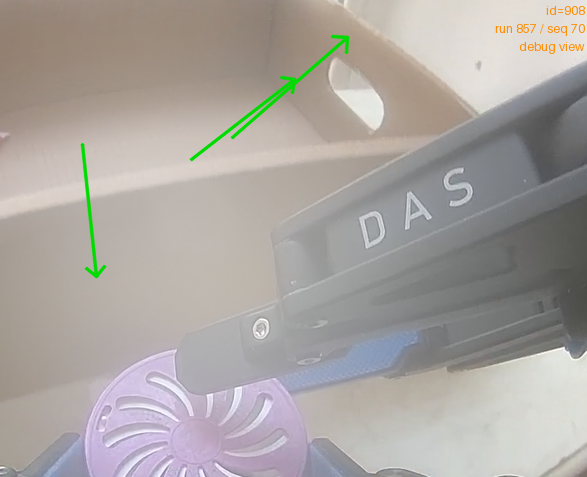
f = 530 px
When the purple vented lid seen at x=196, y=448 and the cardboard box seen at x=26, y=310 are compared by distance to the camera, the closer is the purple vented lid.
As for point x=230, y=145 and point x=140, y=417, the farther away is point x=230, y=145.
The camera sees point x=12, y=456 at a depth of 20.3 cm.
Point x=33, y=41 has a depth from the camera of 34.5 cm.
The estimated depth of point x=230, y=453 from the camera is 13.4 cm.
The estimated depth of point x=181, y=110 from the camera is 41.9 cm.
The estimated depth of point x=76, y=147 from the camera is 36.4 cm.
